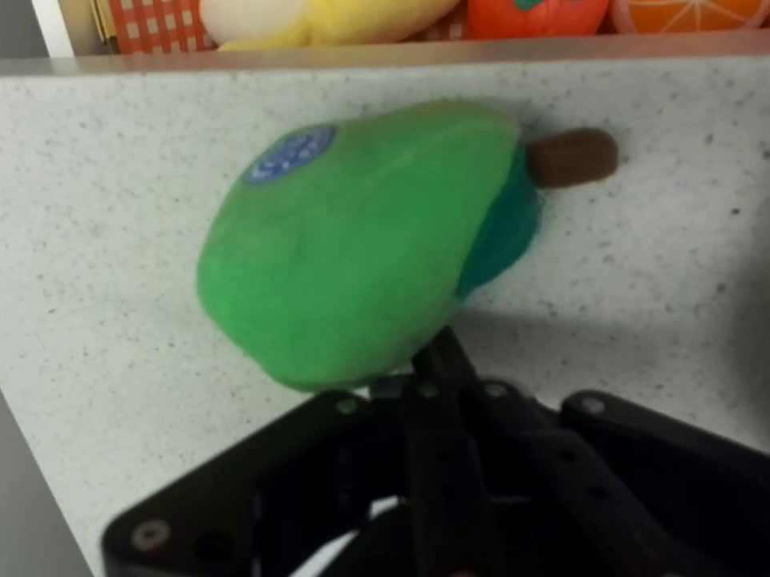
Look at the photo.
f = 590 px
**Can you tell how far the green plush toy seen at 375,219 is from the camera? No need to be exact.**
approx. 5 inches

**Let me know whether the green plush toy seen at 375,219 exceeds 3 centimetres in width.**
yes

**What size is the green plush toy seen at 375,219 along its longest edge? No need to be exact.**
approx. 3 inches

